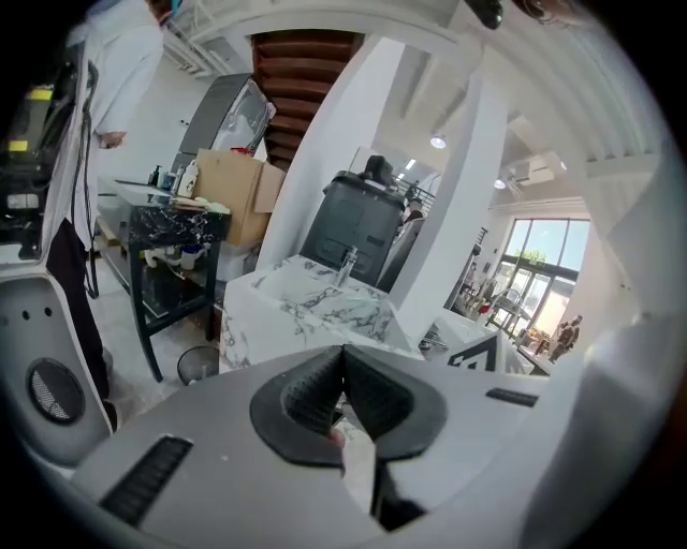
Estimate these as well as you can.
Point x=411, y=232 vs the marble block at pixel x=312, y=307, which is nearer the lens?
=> The marble block at pixel x=312, y=307.
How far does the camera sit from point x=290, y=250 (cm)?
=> Approx. 120.9 cm.
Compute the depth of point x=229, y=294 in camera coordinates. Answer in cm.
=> Approx. 28.9 cm.
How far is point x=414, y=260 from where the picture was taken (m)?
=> Approx. 0.796 m.
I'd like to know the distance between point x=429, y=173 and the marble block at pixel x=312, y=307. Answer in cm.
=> Approx. 668.9 cm.
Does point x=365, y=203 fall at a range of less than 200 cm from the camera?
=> Yes.
